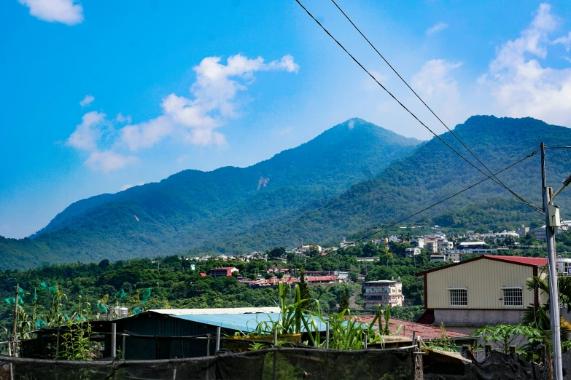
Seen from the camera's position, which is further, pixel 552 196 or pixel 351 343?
pixel 552 196

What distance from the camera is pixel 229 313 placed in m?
17.8

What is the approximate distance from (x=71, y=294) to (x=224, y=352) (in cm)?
7418

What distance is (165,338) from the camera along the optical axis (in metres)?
9.82

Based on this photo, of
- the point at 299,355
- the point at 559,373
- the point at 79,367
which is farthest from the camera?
the point at 559,373

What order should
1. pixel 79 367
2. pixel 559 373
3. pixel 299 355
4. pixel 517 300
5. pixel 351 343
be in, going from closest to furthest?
1. pixel 79 367
2. pixel 299 355
3. pixel 351 343
4. pixel 559 373
5. pixel 517 300

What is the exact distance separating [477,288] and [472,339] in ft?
25.9

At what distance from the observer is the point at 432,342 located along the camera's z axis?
18.7 m

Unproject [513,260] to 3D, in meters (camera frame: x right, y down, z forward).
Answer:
(10.29, 3.18, 29.97)

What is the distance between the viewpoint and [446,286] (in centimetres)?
3138

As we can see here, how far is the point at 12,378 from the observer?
5469 millimetres

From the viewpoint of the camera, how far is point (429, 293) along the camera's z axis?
31984 mm

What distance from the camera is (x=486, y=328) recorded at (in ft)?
58.9

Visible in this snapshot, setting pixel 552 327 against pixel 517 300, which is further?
pixel 517 300

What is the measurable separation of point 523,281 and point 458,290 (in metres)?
3.17

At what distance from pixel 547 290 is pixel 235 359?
20967mm

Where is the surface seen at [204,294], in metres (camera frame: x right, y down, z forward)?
(-9.19, 11.88, 75.25)

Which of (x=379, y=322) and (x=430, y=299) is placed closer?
(x=379, y=322)

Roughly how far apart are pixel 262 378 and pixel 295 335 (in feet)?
7.52

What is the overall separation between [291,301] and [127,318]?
155 ft

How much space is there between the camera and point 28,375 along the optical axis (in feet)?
18.5

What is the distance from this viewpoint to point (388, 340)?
1105cm

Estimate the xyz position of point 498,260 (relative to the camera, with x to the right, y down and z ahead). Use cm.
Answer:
(964, 322, 3002)
